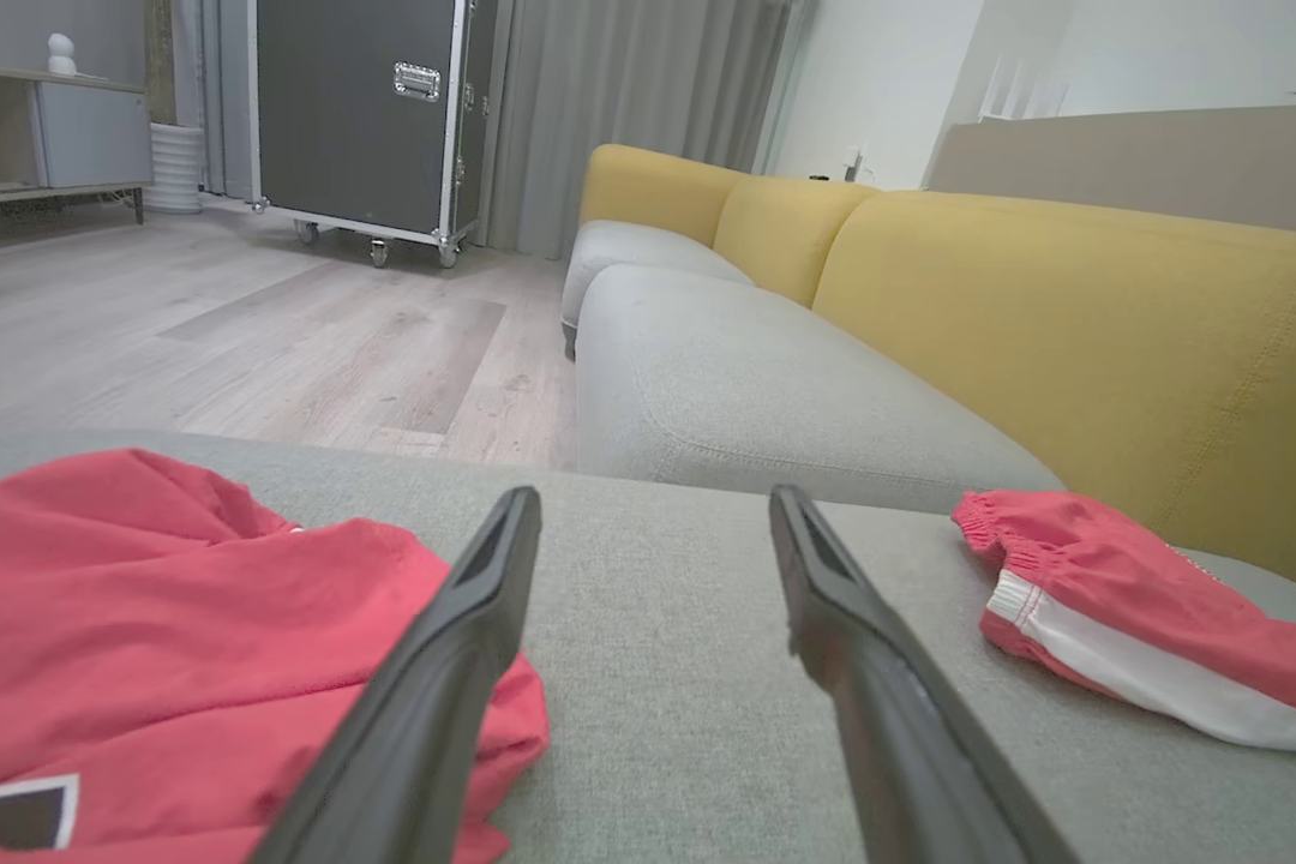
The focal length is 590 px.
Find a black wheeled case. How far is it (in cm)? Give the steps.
Pixel: (363, 108)
Edge pixels: (260, 133), (465, 134)
Span in the image = sqrt((465 - 260)^2 + (134 - 133)^2) = 205 px
Physical span ≈ 72.1 cm
Depth = focal length * physical span / span in the image = 590 * 72.1 / 205 = 207.5 cm
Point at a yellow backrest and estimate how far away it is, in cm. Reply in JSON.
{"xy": [1083, 323], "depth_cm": 77.2}
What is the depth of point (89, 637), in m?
0.157
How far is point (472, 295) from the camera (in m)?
2.213
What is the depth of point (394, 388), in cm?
131.9
